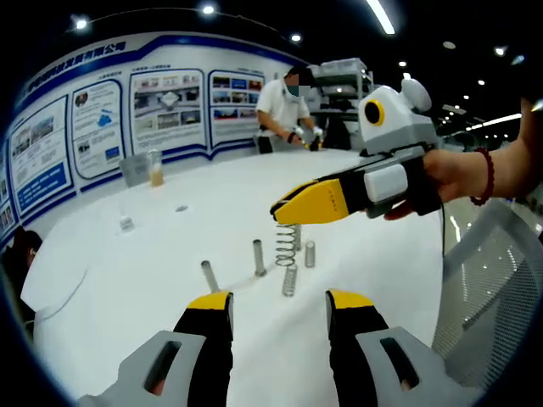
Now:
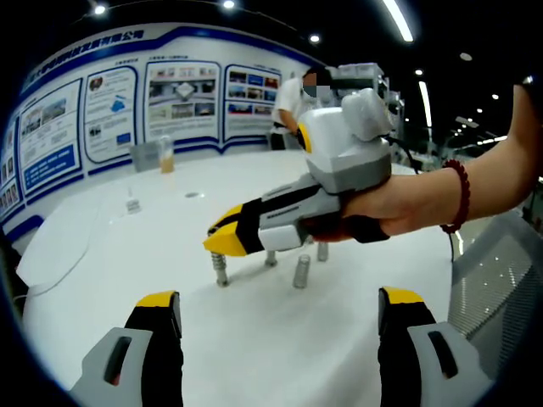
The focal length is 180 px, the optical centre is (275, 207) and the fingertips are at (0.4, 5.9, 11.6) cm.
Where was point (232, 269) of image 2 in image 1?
[224, 280]
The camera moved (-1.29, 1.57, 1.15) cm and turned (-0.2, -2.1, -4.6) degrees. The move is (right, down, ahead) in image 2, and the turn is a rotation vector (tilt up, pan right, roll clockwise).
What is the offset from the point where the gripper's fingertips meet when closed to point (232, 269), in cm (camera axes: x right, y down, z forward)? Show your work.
Same point in image 1: (224, 280)
Lens distortion: small
Without the rotation = (224, 280) rotated by (0.2, 2.1, 4.6) degrees = (226, 275)
Parallax in x = 226 − 232 = -6 px, too small to triangulate
Depth by eye ≈ 22.8 cm
Right of the camera ≈ -5.8 cm
Down from the camera ≈ 8.3 cm
Offset = (right, down, depth) − fingertips = (-5.8, 8.3, 22.8) − (0.4, 5.9, 11.6) = (-6.2, 2.4, 11.2) cm
Between the fingers? no
